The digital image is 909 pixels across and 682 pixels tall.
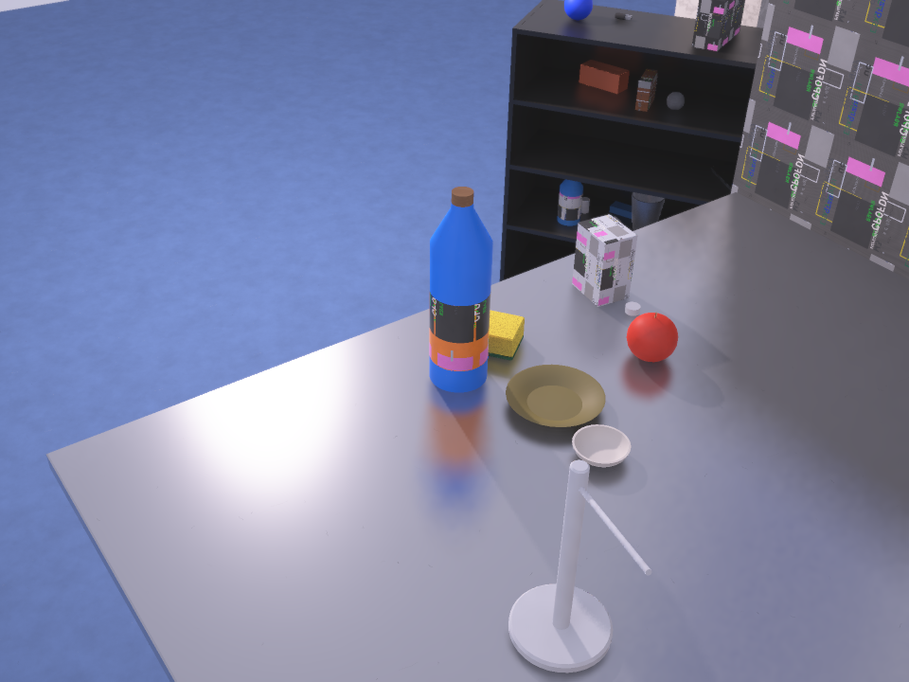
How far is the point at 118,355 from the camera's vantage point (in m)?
2.772

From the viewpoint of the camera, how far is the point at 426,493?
133.0 cm

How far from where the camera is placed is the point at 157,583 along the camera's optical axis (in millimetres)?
1199

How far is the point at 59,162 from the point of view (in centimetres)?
372.7

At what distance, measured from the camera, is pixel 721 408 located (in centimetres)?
148.2

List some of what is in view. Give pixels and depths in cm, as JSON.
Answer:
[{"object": "bowl", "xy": [601, 445], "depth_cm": 140.5}, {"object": "box", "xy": [604, 260], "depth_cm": 164.1}]

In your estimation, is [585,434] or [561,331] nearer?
[585,434]

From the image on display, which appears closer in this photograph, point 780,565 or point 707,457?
point 780,565

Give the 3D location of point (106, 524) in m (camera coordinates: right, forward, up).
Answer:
(-0.440, 1.275, -0.232)

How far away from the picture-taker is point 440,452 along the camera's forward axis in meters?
1.395

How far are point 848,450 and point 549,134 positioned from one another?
4.989 ft

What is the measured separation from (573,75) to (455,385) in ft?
4.505

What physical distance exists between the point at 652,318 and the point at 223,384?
1467 millimetres

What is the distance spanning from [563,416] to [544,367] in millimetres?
101

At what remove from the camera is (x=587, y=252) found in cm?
167.7

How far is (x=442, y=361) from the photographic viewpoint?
1477mm

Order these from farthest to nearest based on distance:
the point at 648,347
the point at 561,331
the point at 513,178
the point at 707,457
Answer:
the point at 513,178, the point at 561,331, the point at 648,347, the point at 707,457

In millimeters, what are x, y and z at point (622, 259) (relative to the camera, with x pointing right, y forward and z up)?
(277, 1659, 135)
